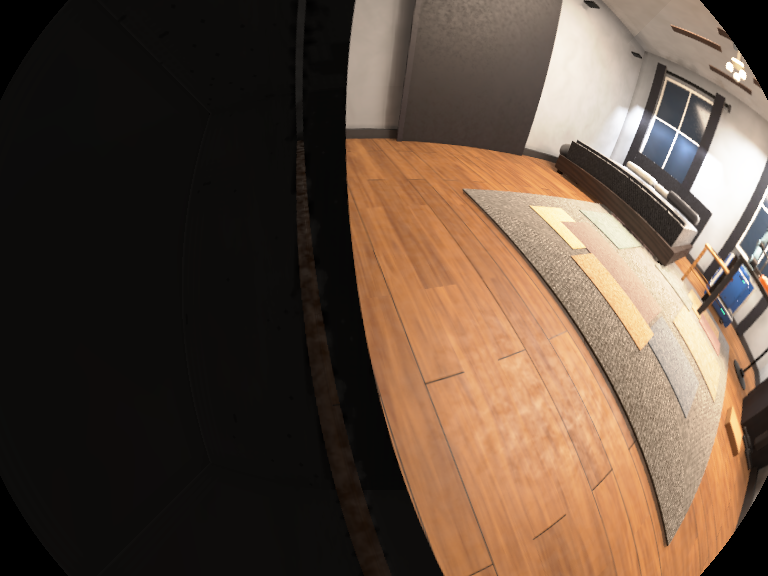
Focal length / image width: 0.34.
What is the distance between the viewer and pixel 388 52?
1.559 meters

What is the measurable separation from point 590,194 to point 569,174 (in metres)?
0.347

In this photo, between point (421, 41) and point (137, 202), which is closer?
point (137, 202)

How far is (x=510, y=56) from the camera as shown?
1.581 metres

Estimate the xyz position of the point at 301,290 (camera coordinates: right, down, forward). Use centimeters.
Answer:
(-28.4, 0.9, 85.8)

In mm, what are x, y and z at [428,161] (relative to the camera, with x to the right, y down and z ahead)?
(348, -989, 1829)

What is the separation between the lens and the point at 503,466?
0.520 meters

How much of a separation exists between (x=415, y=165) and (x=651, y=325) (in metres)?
1.904

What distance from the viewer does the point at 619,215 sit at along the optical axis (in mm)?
1757

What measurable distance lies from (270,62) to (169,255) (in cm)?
45.2

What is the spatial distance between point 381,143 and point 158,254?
2352 mm

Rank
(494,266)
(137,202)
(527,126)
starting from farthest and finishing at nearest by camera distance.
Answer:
(527,126)
(494,266)
(137,202)

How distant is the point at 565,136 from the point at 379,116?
106.42 inches

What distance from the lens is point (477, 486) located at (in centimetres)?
48.6

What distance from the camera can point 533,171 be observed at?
2194mm

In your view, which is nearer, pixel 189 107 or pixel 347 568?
pixel 189 107

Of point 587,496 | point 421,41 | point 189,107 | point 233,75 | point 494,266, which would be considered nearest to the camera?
point 189,107

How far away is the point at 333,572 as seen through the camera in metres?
0.146

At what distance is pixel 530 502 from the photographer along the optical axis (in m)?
0.440

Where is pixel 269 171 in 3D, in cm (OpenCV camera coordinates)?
(-18.0, -18.3, 34.9)

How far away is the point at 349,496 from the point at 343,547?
0.692 feet

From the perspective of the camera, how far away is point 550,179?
7.035 feet
